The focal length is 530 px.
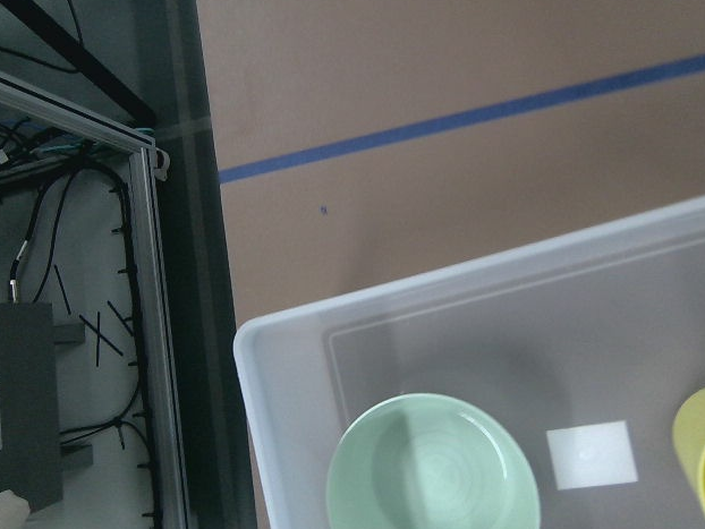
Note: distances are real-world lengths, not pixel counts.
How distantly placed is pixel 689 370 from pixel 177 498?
3.811 ft

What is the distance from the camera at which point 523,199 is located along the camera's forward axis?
0.33m

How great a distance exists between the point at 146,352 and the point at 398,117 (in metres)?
1.06

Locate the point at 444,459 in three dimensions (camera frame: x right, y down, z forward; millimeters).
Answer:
(59, 124, 334)

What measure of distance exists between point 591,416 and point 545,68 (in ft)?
0.71

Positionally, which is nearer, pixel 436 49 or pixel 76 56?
pixel 436 49

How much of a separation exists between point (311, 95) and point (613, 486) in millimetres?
317

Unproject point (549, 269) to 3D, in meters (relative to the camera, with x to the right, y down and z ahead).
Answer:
(0.121, 0.003, 0.323)

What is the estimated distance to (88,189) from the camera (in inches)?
51.35

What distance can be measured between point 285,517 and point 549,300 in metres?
0.20

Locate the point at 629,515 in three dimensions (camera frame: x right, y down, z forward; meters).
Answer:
(0.161, 0.146, 0.304)

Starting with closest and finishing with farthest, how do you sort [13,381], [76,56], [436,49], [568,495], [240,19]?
[568,495], [436,49], [240,19], [13,381], [76,56]

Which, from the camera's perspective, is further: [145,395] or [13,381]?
[145,395]

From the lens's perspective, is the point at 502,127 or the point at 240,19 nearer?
the point at 502,127

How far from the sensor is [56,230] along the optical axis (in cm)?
132.6

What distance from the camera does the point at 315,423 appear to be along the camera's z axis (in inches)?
14.20

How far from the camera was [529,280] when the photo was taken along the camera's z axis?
326 mm

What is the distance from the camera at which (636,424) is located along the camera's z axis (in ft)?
1.00

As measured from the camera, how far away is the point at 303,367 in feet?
1.20

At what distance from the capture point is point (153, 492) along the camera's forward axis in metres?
1.20

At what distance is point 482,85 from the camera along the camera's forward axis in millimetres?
341

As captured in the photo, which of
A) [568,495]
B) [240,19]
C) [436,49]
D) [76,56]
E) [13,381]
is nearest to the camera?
[568,495]

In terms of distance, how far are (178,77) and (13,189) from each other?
20.47 inches
